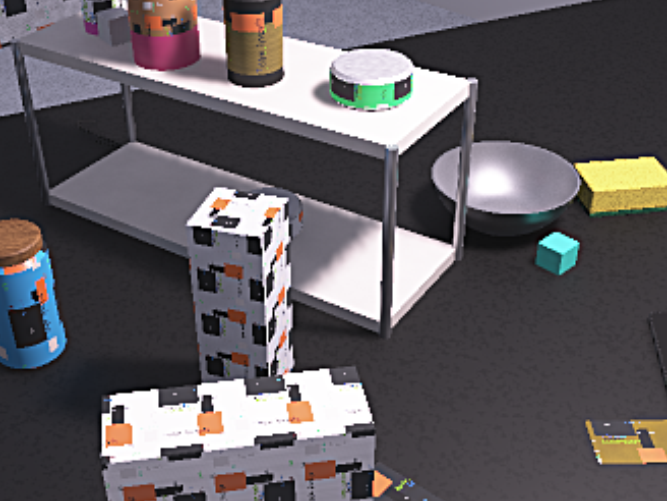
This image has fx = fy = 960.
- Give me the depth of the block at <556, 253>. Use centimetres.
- around 111.1 centimeters
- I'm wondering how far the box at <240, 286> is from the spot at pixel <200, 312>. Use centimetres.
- around 5.8 centimeters
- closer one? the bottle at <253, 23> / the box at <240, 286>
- the box
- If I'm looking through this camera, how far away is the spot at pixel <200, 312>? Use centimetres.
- around 87.8 centimeters
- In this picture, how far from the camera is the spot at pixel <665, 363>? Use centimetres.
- around 98.5 centimeters
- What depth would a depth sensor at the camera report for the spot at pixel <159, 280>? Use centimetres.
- around 111.7 centimeters
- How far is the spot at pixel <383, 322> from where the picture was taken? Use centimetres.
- around 101.7 centimeters
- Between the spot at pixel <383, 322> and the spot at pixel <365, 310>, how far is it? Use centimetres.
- around 3.4 centimeters
